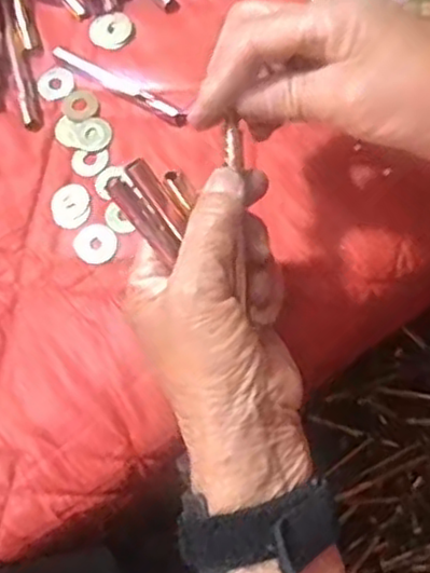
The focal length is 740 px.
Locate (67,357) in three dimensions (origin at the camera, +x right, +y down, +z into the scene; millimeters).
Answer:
(-77, 37, 395)

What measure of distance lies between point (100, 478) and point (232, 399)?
0.115 metres

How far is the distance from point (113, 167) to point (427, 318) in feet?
1.318

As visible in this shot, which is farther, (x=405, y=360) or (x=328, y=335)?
(x=405, y=360)

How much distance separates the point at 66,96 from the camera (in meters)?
0.444

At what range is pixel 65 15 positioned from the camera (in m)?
0.461

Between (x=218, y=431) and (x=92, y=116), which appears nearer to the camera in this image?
(x=218, y=431)

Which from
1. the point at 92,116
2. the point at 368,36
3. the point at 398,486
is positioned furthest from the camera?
the point at 398,486

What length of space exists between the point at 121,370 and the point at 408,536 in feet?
1.381

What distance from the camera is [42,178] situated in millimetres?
433

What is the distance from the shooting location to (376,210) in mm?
405

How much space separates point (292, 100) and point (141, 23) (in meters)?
0.178

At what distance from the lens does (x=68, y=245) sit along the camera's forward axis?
1.379ft

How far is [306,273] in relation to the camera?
1.298ft

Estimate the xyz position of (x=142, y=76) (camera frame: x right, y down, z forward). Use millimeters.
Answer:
(-44, -127, 442)

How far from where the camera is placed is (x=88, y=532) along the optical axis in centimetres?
38.9

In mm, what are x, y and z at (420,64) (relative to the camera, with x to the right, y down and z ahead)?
(84, -90, 290)

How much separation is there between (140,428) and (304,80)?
192 millimetres

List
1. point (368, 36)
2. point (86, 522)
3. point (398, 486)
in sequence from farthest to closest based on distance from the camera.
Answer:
point (398, 486) → point (86, 522) → point (368, 36)

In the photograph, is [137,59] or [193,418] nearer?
[193,418]

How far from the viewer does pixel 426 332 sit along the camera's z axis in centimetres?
71.0

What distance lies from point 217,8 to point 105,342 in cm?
22.0

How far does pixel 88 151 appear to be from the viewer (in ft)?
1.427
